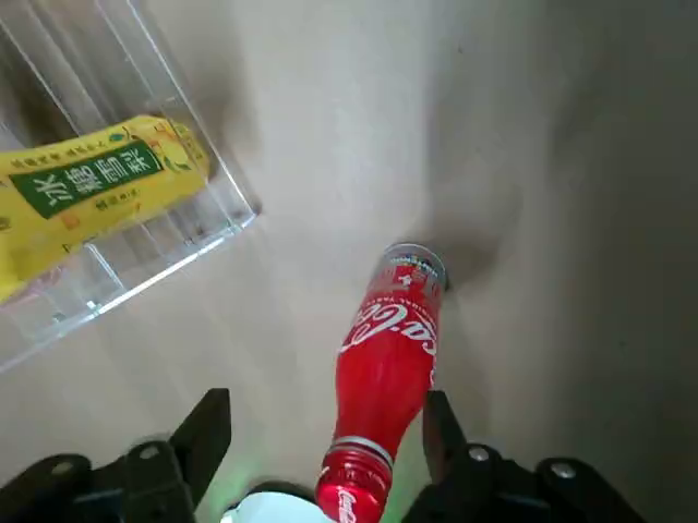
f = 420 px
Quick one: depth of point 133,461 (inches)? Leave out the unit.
3.9
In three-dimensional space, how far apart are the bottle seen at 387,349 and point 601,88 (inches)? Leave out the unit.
7.3
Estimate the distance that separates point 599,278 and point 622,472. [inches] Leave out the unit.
7.5
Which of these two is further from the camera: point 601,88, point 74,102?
point 74,102
